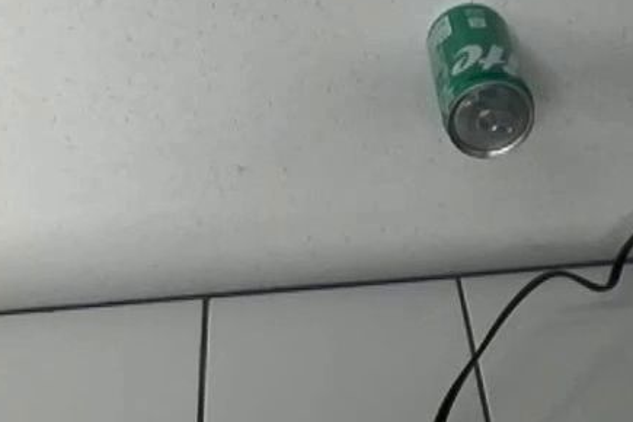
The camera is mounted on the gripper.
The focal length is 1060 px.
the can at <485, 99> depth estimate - 636 mm
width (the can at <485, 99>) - 54 mm
